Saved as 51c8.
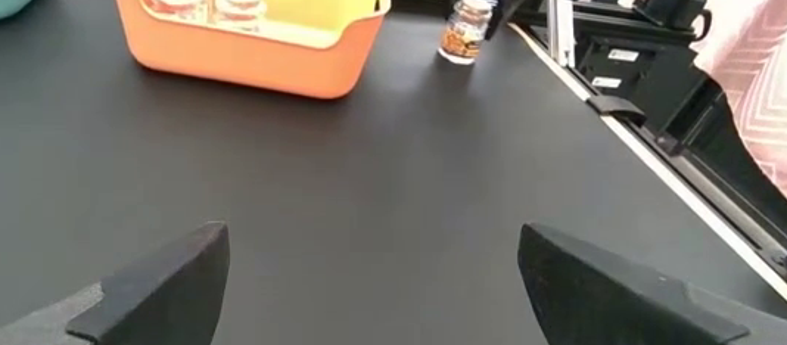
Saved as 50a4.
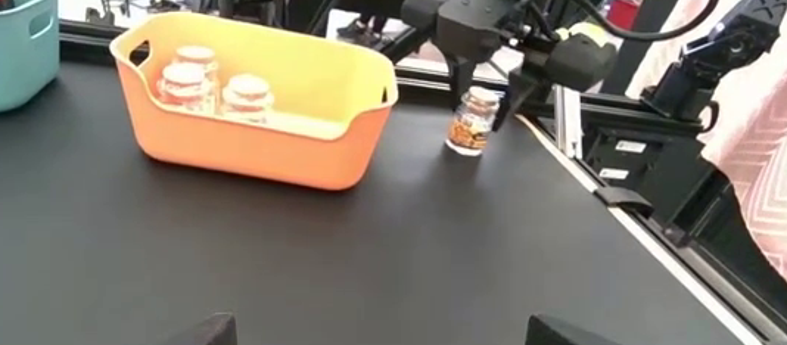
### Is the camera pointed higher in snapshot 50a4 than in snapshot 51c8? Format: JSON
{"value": "yes"}

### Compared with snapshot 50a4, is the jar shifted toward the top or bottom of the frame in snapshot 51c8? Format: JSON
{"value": "top"}

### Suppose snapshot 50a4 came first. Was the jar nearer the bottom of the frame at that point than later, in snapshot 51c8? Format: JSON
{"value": "yes"}

